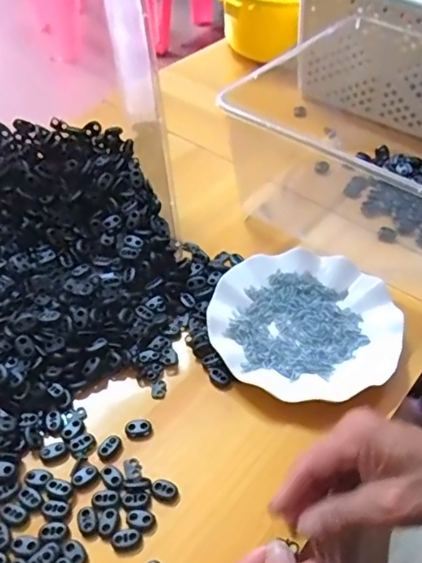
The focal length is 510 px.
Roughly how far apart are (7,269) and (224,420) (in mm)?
261

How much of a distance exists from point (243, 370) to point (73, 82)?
36.3 cm

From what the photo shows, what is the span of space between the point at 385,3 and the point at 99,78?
0.363 metres

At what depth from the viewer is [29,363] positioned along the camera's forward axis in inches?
18.17

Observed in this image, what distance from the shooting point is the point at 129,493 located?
15.29 inches

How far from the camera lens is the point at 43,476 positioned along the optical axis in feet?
1.319

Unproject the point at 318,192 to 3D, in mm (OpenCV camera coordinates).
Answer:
(138, -110, 661)

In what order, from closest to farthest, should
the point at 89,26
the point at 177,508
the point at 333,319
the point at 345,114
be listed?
the point at 177,508, the point at 333,319, the point at 89,26, the point at 345,114

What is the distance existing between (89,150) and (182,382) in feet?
0.949

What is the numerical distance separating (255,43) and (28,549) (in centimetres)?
80.0

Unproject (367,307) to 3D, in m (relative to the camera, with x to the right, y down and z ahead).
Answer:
(0.159, 0.027, 0.508)

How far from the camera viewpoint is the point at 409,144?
29.03 inches

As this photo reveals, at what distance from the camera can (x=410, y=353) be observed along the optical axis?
1.594 ft

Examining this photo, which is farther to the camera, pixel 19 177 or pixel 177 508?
pixel 19 177

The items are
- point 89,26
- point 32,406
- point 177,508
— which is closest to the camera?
point 177,508

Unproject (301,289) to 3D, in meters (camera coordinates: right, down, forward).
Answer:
(0.094, 0.009, 0.529)

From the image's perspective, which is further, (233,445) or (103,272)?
(103,272)

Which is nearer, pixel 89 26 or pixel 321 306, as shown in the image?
pixel 321 306

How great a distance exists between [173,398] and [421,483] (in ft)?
0.772

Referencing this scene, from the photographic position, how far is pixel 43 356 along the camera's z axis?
1.525ft

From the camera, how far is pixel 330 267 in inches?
21.36

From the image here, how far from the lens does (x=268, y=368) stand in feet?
1.507

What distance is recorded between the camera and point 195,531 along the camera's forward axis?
0.374 meters
